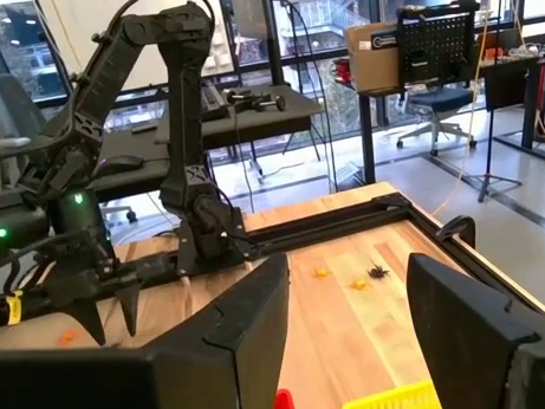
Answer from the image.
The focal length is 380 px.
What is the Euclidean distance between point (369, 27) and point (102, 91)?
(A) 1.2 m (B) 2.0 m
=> (B)
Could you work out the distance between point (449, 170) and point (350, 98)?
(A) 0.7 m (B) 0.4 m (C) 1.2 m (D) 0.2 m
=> (C)
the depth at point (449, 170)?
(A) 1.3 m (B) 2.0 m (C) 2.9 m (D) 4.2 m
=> (C)
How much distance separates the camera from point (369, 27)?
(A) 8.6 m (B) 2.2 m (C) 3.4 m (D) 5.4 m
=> (B)
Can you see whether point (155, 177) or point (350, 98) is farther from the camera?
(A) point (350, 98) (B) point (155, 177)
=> (A)
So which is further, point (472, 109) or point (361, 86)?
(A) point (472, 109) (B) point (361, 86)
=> (A)
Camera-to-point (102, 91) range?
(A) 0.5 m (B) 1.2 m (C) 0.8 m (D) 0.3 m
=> (A)
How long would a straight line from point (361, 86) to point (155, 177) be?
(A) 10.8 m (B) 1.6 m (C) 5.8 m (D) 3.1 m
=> (B)
